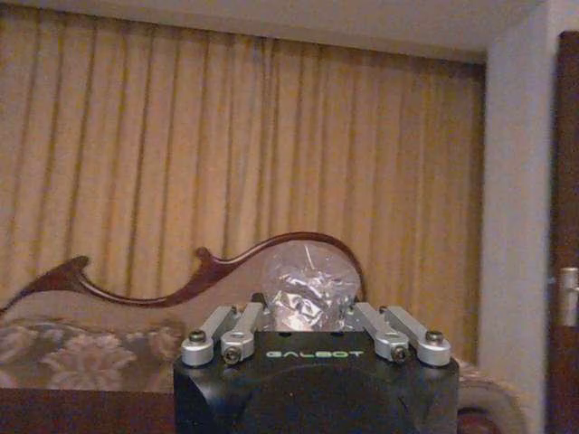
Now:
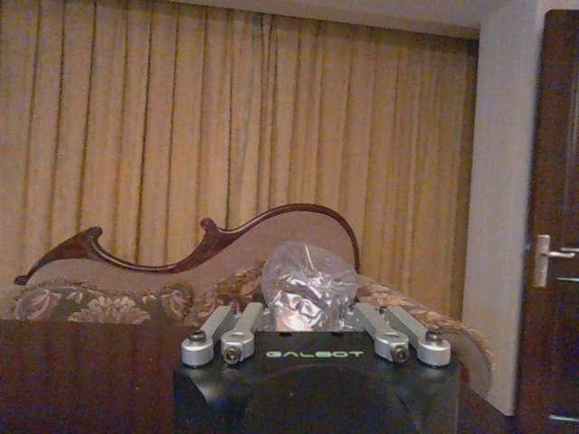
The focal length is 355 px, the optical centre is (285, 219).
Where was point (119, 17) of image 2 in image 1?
[119, 40]
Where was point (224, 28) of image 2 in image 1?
[225, 52]
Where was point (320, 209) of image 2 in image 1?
[323, 237]
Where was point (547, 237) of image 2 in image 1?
[574, 270]
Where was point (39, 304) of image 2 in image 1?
[11, 343]
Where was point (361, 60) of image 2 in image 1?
[365, 84]
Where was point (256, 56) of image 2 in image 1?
[257, 80]
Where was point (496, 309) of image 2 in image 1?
[517, 349]
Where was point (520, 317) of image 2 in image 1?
[547, 360]
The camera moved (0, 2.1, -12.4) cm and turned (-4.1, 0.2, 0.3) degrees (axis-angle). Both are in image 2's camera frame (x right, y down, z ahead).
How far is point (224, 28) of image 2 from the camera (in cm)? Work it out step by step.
In image 1: (225, 52)
Lens distortion: small
With the camera's turn undone = (225, 52) rotated by (4.1, -0.2, -0.3) degrees = (220, 20)
Parallax in y = 20 - 28 = -8 px, too small to triangulate
Depth ≈ 230.7 cm
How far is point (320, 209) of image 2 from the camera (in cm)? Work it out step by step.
In image 1: (323, 237)
Lens distortion: small
With the camera's turn undone = (323, 237) rotated by (4.1, -0.2, -0.3) degrees = (322, 211)
Parallax in x = 322 - 320 = 2 px, too small to triangulate
Depth ≈ 188.7 cm
